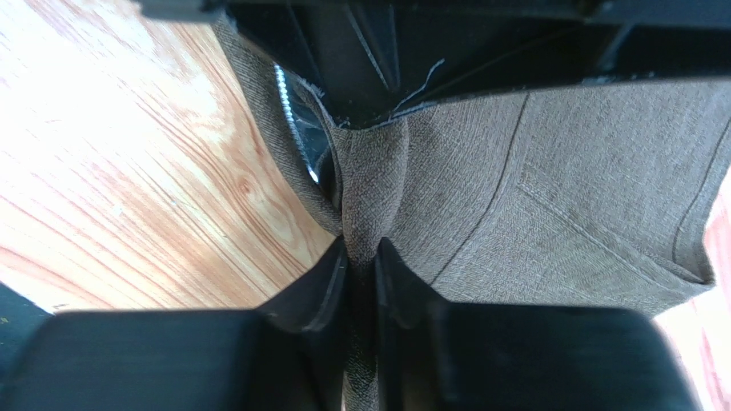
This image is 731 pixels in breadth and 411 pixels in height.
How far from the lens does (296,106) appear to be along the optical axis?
0.427ft

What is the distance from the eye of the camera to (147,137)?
121mm

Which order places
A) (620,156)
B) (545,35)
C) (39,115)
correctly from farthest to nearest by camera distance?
1. (620,156)
2. (39,115)
3. (545,35)

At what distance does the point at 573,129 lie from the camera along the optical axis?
0.609 feet

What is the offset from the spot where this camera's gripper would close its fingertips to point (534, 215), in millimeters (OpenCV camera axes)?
(88, -11, 34)

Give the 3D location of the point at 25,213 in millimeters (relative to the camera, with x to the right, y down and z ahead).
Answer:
(-104, 3, 113)

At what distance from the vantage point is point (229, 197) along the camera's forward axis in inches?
5.29

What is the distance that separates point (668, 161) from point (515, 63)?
211 millimetres

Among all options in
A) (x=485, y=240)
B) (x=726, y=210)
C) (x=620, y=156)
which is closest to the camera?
(x=485, y=240)

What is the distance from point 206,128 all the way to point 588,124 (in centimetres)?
18.3

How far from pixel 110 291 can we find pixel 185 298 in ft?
0.08

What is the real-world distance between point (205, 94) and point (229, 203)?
1.52 inches

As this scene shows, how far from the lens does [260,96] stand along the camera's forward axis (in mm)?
127

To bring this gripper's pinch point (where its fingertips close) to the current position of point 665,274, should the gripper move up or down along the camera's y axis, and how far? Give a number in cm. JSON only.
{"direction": "down", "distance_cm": 2.9}

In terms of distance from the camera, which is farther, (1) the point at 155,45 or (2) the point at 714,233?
(2) the point at 714,233

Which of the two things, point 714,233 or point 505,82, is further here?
point 714,233

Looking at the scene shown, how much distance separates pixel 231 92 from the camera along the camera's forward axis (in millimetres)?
128

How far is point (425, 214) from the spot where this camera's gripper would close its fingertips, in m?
0.03

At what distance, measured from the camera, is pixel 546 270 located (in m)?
0.20

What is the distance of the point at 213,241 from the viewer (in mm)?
135

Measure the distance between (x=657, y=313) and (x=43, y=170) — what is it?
338 millimetres

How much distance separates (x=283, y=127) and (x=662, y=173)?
224mm

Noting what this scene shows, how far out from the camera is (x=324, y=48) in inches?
3.32

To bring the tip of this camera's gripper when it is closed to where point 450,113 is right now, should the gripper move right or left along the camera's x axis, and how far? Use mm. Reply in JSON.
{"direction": "right", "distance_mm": 38}

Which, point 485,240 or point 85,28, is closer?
point 85,28

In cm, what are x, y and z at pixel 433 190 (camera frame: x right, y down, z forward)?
(3.1, -0.6, 15.7)

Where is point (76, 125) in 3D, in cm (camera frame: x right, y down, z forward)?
(-8.8, -2.4, 11.3)
